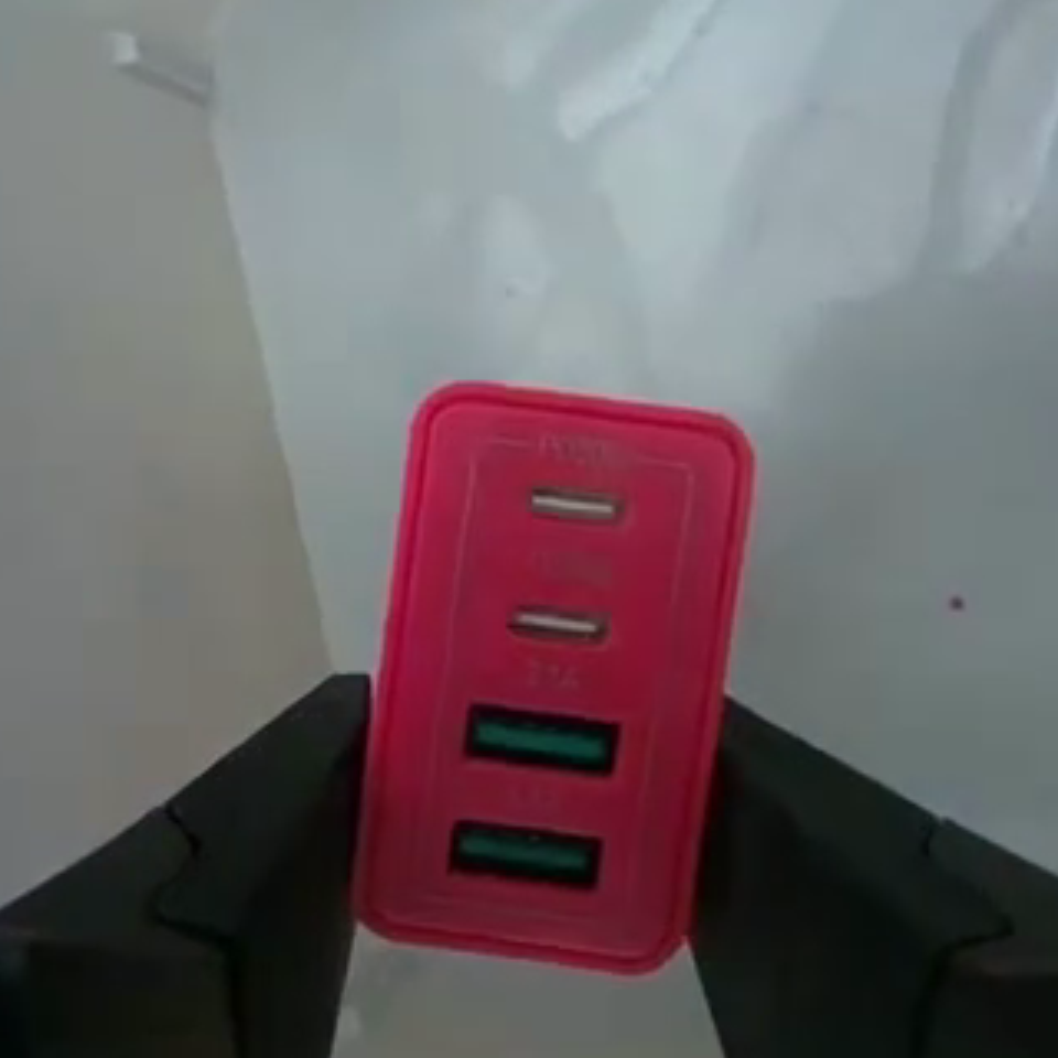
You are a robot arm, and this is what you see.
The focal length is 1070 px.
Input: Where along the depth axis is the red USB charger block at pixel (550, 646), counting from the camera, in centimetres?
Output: 8.5 cm
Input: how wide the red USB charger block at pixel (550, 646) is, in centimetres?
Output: 2.7 cm
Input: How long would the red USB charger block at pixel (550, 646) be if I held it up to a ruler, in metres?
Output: 0.046 m
